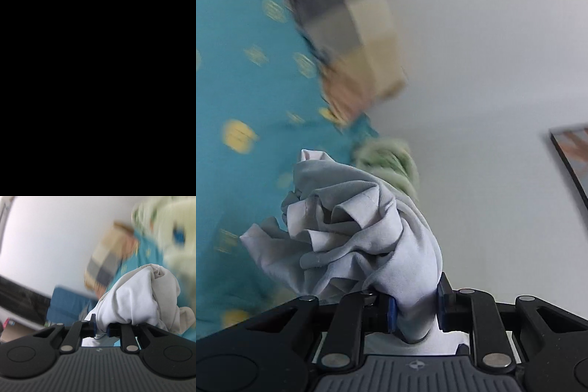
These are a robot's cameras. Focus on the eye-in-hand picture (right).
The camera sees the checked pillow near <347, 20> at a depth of 73.7 centimetres.
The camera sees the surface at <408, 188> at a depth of 83.5 centimetres.
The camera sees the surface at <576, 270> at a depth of 72.5 centimetres.
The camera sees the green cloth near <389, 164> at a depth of 92.6 centimetres.
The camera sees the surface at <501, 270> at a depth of 83.9 centimetres.
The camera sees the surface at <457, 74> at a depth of 117.7 centimetres.
